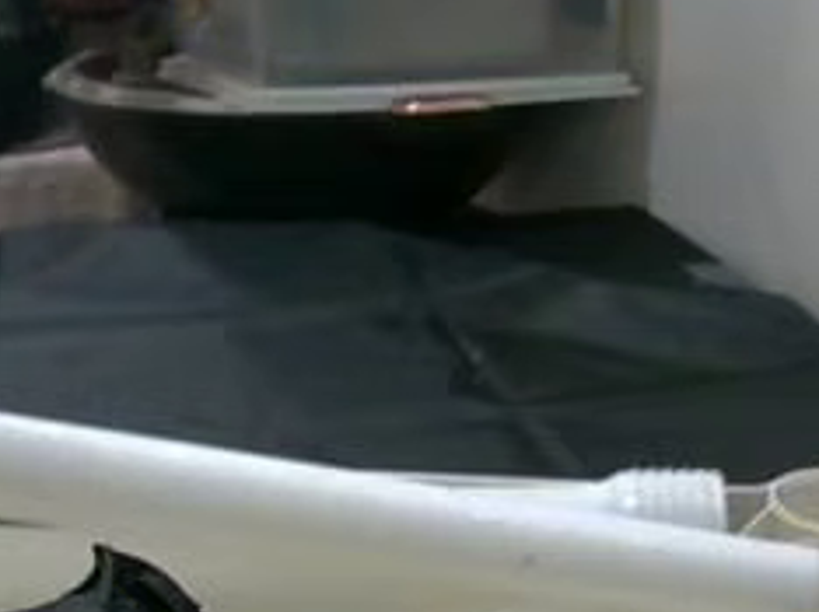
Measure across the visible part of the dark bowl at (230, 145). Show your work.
Physical size ≈ 26.7 cm
Endpoints: (79, 126), (489, 179)
Apparent size = sqrt((489 - 79)^2 + (179 - 126)^2) = 413 px
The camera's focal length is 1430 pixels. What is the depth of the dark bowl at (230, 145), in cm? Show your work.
Distance = focal length * physical size / apparent size = 1430 * 26.7 / 413 = 92.4 cm
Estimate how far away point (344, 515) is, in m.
0.43
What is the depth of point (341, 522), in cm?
42.8
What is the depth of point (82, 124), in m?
0.93
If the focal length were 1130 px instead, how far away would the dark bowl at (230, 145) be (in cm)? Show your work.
Distance = focal length * physical size / apparent size = 1130 * 26.7 / 413 = 73.1 cm
